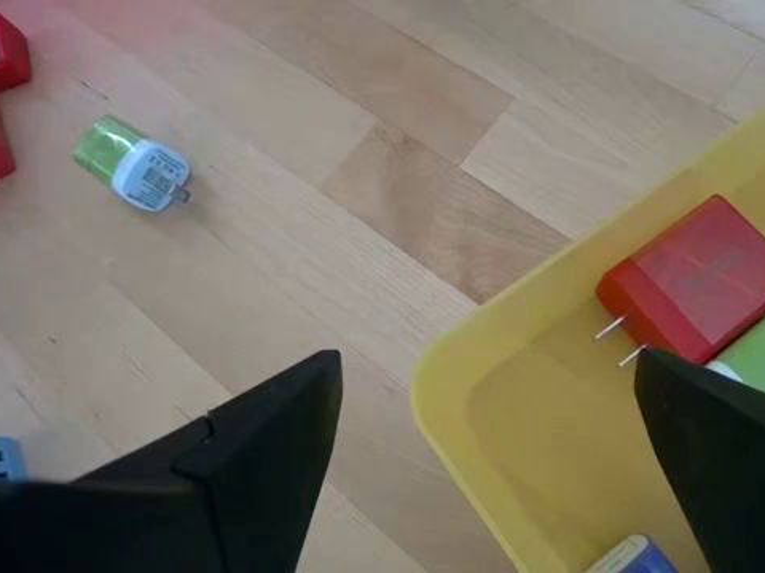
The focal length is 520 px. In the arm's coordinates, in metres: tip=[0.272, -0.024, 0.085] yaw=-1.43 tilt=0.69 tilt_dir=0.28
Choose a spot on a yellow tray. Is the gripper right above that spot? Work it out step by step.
Yellow tray: at (482, 397)
Spot straight below the gripper: (505, 416)
Offset right in the image ~ -0.009 m
Offset up in the image ~ 0.007 m
Image right, in the arm's axes = (cos(yaw), sin(yaw)) = (cos(-1.43), sin(-1.43)) = (0.140, -0.990)
Image up, in the arm's axes = (-sin(yaw), cos(yaw)) = (0.990, 0.140)
Move = offset right * image right + offset up * image up = -0.009 * (0.140, -0.990) + 0.007 * (0.990, 0.140) = (0.006, 0.010) m
New position = tip + move = (0.272, -0.024) + (0.006, 0.010) = (0.278, -0.014) m
Length of the move = sqrt(0.006**2 + 0.010**2) = 0.012 m
Lined up (within 0.02 m)? 0.012 < 0.02, so yes
